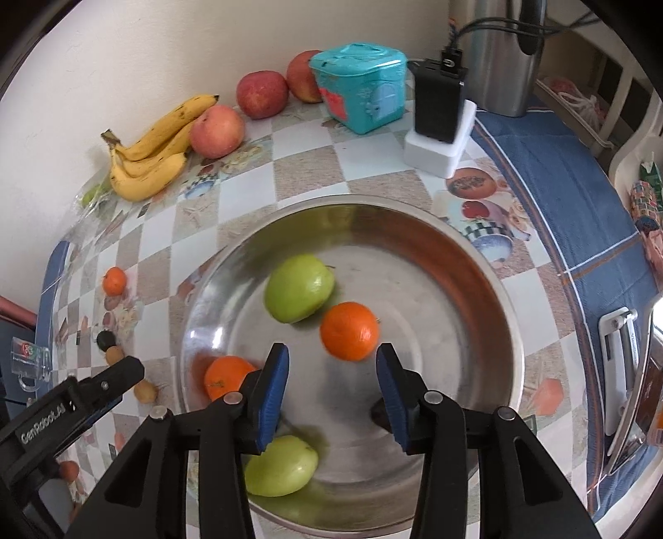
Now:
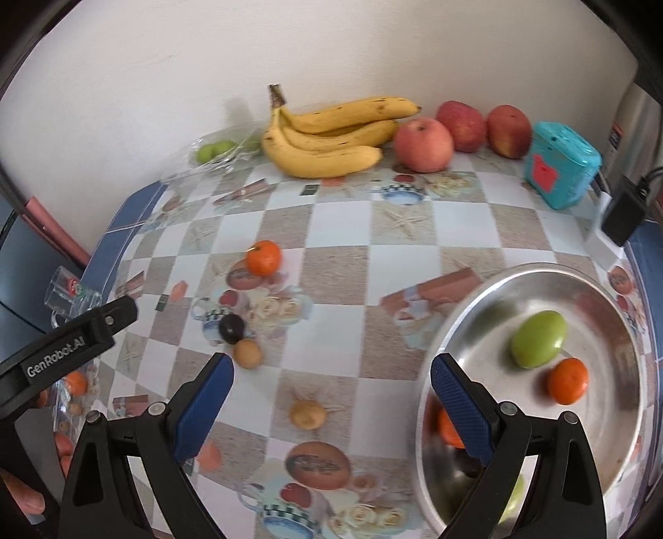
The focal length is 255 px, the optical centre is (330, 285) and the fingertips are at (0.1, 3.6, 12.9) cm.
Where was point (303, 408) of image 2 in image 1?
[137, 388]
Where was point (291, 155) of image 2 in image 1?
[127, 186]
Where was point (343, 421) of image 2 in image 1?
[170, 393]
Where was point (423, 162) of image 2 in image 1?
[211, 149]
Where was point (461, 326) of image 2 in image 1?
[213, 296]
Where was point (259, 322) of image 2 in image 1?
[121, 331]
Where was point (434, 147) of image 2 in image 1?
[215, 133]
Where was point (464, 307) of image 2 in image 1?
[204, 280]
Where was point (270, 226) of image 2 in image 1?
[121, 252]
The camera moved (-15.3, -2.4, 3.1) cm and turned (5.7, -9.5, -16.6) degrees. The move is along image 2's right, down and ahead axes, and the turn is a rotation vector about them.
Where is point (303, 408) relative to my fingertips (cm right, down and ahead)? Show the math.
Match in image 1: (137, 388)
Lens distortion: too large to triangulate
Depth: about 16.2 cm
Right of the camera: about -1.9 cm
Down from the camera: about 8.6 cm
From the fingertips = (right, down, depth) - fingertips = (-1.9, 8.6, 16.2) - (0.1, 3.6, 12.9) = (-2.0, 5.0, 3.3) cm
If I closed now, would that point be between the fingertips? no
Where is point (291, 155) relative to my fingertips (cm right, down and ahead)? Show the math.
Match in image 1: (127, 186)
Lens distortion: too large to triangulate
Depth: about 29.5 cm
Right of the camera: about -5.0 cm
Down from the camera: about -16.7 cm
From the fingertips = (right, down, depth) - fingertips = (-5.0, -16.7, 29.5) - (0.1, 3.6, 12.9) = (-5.1, -20.3, 16.6) cm
If I closed now, would that point be between the fingertips? no
